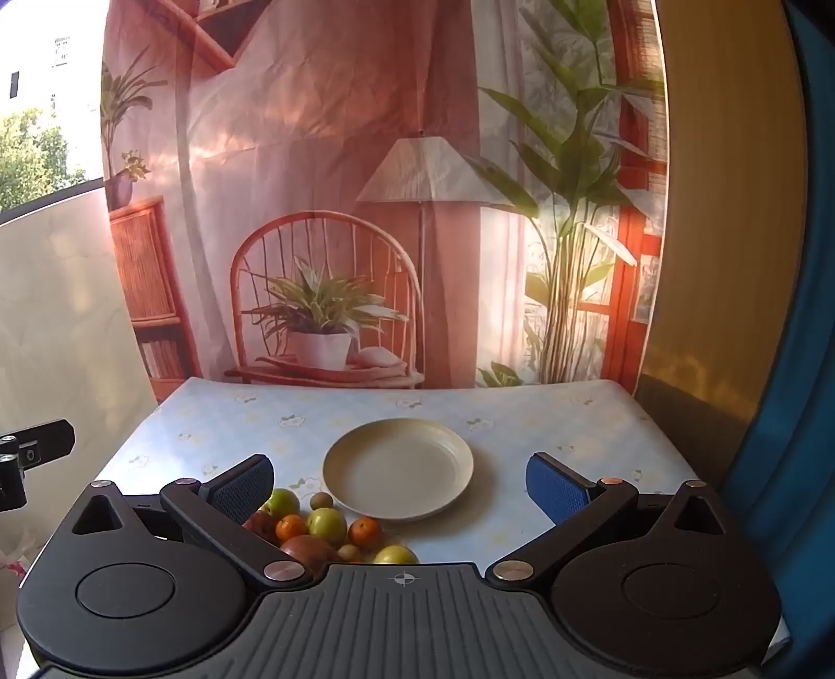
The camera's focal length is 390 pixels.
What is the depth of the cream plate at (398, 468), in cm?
50.0
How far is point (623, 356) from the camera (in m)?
0.76
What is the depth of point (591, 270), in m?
0.69
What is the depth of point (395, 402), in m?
0.67
